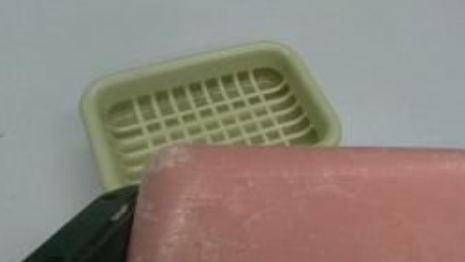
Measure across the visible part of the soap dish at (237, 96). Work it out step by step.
True size: about 12.2 cm
Edges: (87, 135), (319, 89)
Size in the image = sqrt((319 - 87)^2 + (135 - 89)^2) = 237 px
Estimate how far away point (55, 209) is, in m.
0.200
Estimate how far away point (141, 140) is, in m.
0.208
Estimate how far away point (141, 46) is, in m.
0.263
